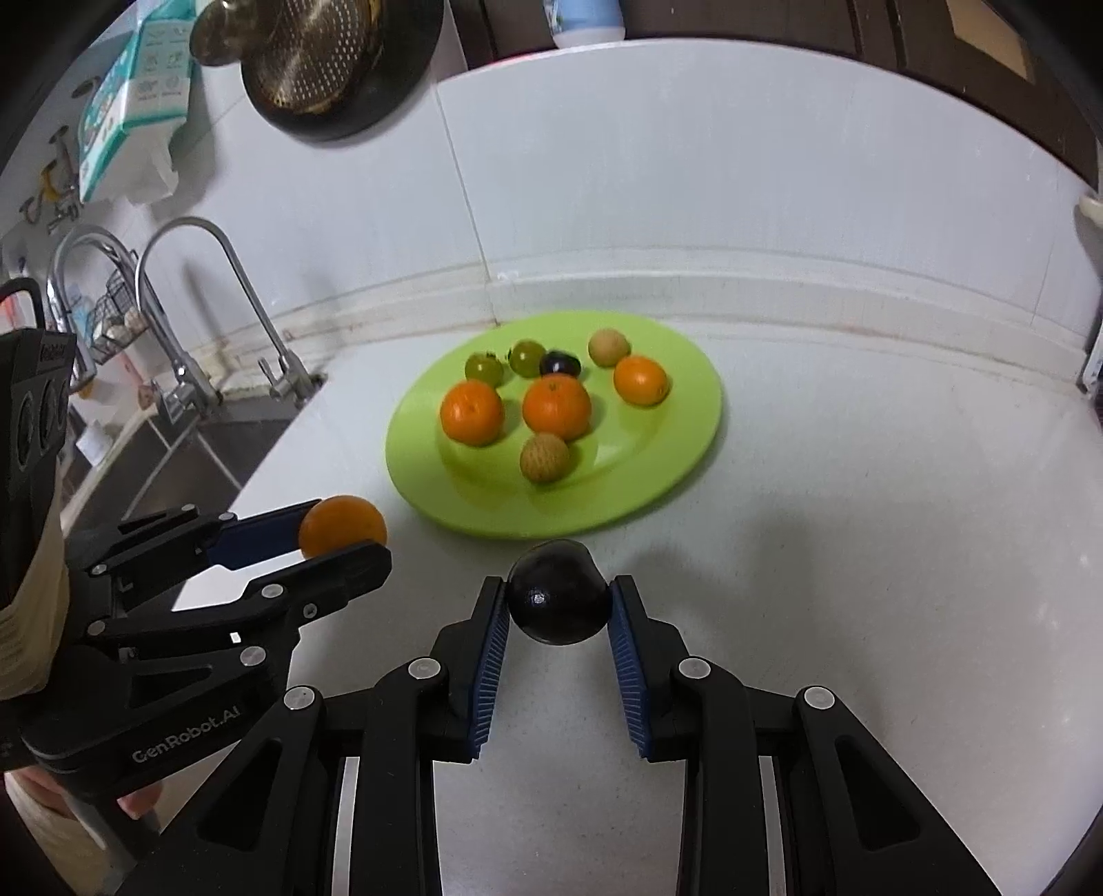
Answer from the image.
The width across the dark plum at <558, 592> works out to 2.6 centimetres.
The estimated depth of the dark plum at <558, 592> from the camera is 10.3 centimetres.
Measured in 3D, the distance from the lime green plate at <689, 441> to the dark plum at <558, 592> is 14.3 centimetres.
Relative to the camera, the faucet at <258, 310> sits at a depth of 32.9 centimetres.
